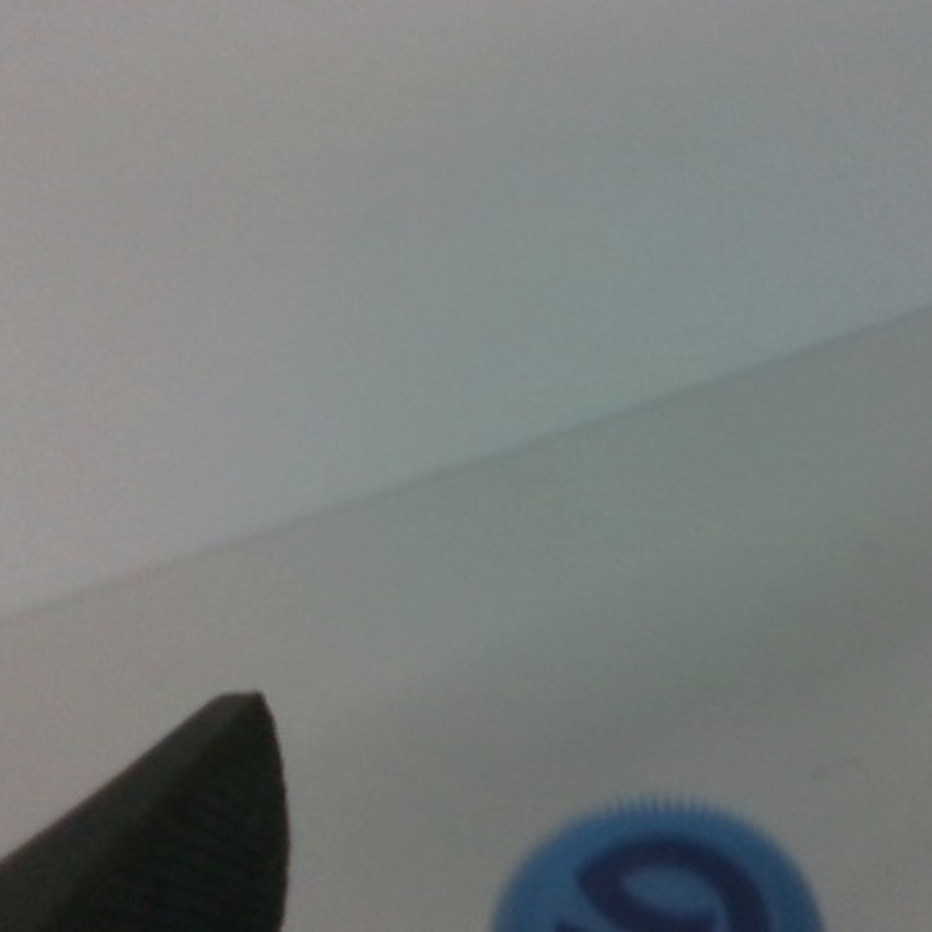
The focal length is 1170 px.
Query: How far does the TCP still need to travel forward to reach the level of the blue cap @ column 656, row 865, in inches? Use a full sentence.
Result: The approach depth from the fingertips to the blue cap @ column 656, row 865 is about 6.7in.
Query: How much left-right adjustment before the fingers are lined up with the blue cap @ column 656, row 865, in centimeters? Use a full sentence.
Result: In the left-right direction, the blue cap @ column 656, row 865 is displaced from the claw by 1.0cm to the right.
